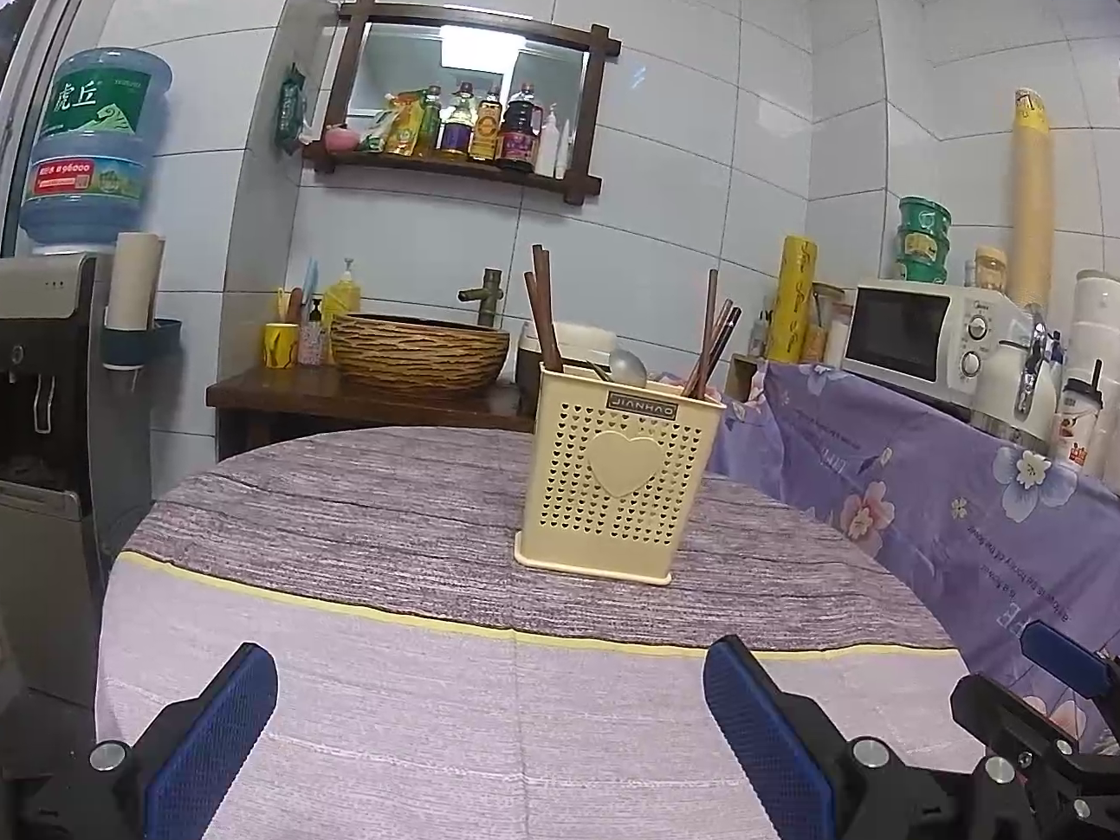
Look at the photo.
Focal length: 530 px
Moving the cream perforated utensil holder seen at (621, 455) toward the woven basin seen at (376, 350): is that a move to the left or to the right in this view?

left

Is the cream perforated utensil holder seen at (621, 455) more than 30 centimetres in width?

no

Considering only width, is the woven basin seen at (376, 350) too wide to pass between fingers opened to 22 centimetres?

no

